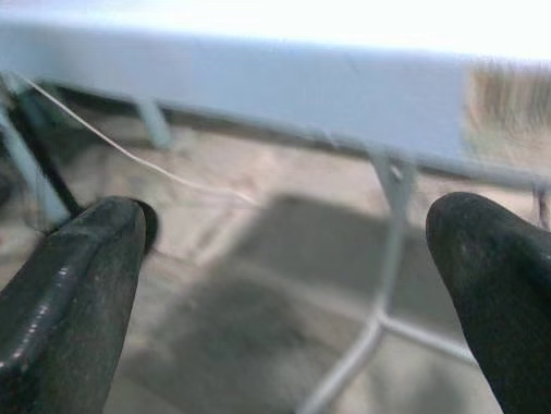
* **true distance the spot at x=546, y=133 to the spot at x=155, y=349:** 99.7 centimeters
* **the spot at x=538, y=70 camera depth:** 12.3 centimeters
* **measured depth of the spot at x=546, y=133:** 12.8 centimeters
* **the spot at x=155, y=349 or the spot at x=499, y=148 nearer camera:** the spot at x=499, y=148
